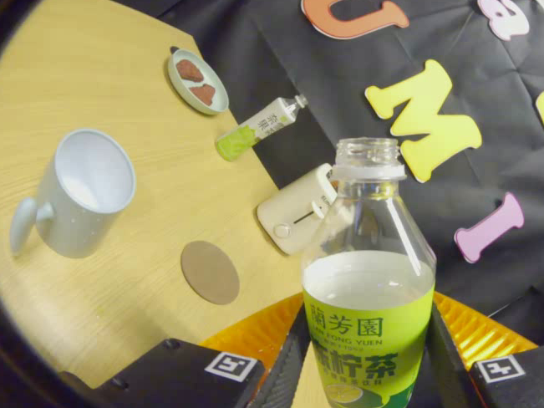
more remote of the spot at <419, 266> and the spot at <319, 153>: The spot at <319, 153>.
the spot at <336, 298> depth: 0.102 m.
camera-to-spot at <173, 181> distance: 0.424 m.
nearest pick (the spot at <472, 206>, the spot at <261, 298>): The spot at <261, 298>.
